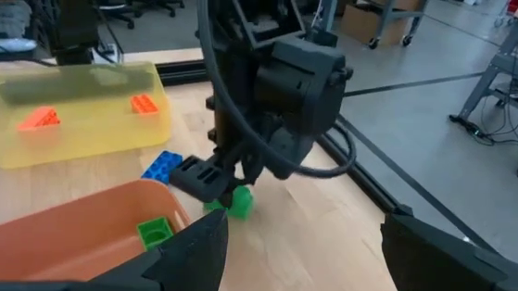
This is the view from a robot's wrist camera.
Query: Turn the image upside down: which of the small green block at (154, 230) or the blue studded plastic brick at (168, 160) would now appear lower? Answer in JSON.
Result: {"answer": "the blue studded plastic brick"}
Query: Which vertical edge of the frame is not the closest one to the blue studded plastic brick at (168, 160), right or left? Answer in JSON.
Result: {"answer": "right"}
